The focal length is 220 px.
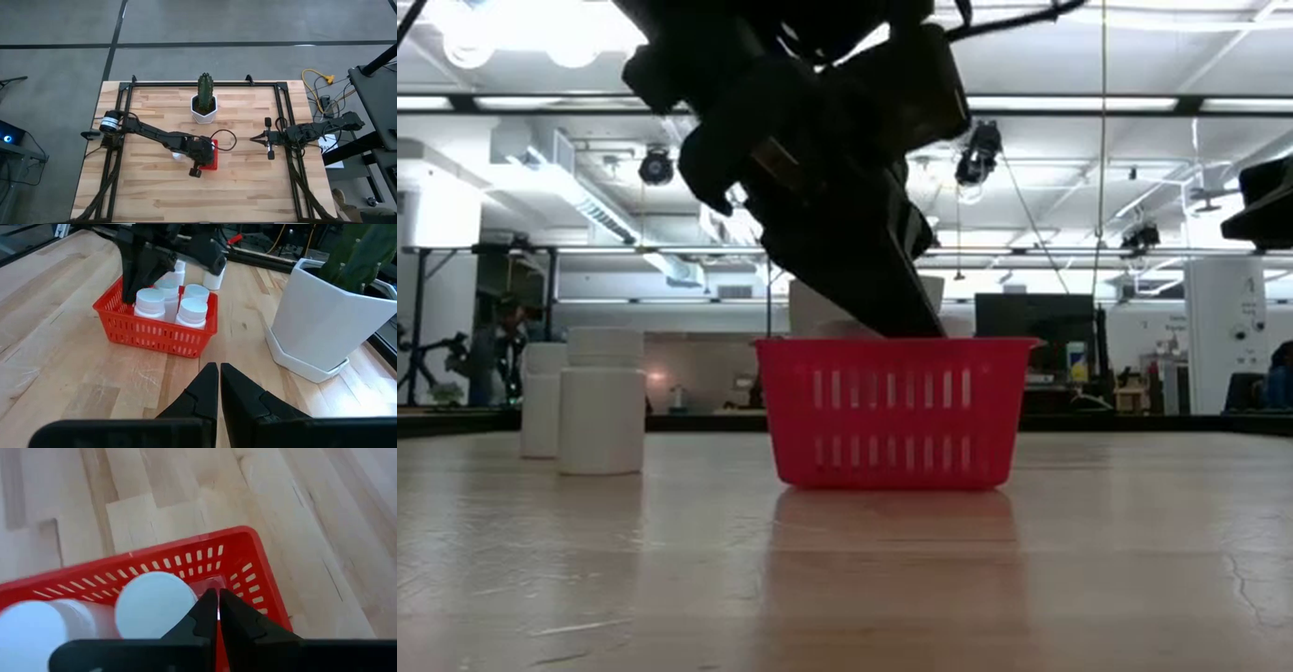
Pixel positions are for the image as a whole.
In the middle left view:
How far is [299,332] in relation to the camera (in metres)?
0.30

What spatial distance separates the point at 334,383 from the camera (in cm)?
33.3

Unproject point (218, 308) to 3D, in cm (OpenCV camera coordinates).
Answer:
(4.0, -5.3, 44.5)

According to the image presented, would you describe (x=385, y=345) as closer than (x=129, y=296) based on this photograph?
No

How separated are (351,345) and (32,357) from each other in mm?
388

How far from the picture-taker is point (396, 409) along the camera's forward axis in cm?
31.5

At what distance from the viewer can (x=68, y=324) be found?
0.32 meters

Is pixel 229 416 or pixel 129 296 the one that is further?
pixel 129 296

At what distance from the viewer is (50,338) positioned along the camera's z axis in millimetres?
292

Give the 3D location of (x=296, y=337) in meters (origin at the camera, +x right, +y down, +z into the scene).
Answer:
(0.136, 0.002, 0.309)

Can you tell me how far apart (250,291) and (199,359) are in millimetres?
293

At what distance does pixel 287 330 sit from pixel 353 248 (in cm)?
12.7

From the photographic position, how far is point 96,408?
8.97 inches

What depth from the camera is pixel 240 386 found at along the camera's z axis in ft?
0.26

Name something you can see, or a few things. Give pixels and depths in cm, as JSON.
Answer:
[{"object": "green cactus", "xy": [366, 248], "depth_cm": 25.0}]

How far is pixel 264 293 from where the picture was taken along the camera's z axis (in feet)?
1.81

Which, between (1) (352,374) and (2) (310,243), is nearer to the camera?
(1) (352,374)

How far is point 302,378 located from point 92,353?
295 millimetres
